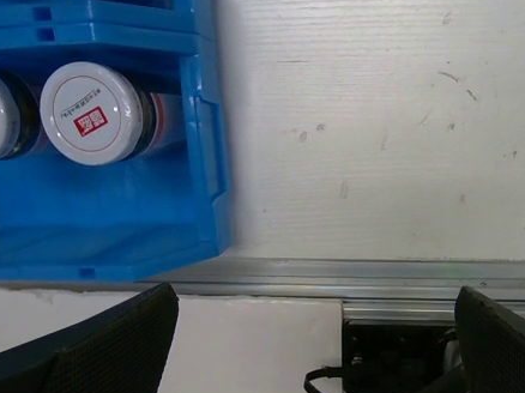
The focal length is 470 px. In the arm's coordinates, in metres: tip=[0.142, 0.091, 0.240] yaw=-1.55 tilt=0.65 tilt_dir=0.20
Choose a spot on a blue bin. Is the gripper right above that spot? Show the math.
Blue bin: at (42, 218)
Going straight down, the gripper lands at: (366, 194)
Gap right in the picture: about -0.285 m
Gap up in the picture: about -0.028 m
Picture right, in the arm's axes = (cos(yaw), sin(yaw)) = (cos(-1.55), sin(-1.55)) = (0.021, -1.000)
Picture up, in the arm's axes = (-sin(yaw), cos(yaw)) = (1.000, 0.021)
Move = gap right * picture right + gap up * picture up = -0.285 * (0.021, -1.000) + (-0.028) * (1.000, 0.021) = (-0.034, 0.284) m
Target = tip + move = (0.142, 0.091) + (-0.034, 0.284) = (0.108, 0.375) m
Distance to move = sqrt((-0.034)^2 + 0.284^2) = 0.286 m
Lined up (within 0.02 m)? 0.286 >= 0.02, so no
